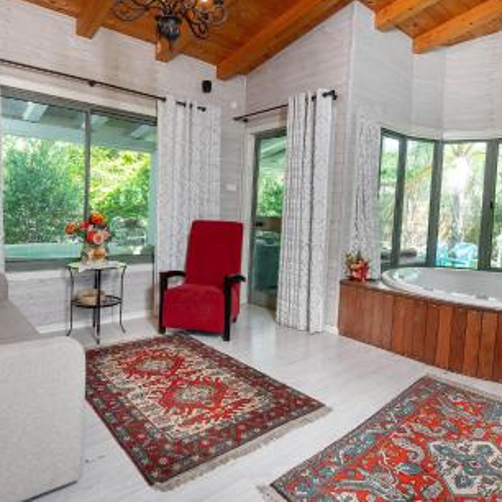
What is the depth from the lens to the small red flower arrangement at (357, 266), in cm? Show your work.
Opposite edges: (359, 251), (359, 282)
Physical size across the line of sight ≈ 28.8 cm
Size in the image = 282 - 251 = 31 px
Focal length ≈ 380 px
Depth = focal length × physical size / size in the image = 380 × 28.8 / 31 = 353.0 cm
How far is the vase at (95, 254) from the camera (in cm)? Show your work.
Opposite edges: (81, 254), (107, 254)
Physical size across the line of sight ≈ 22.6 cm
Size in the image = 107 - 81 = 26 px
Depth = focal length × physical size / size in the image = 380 × 22.6 / 26 = 330.3 cm
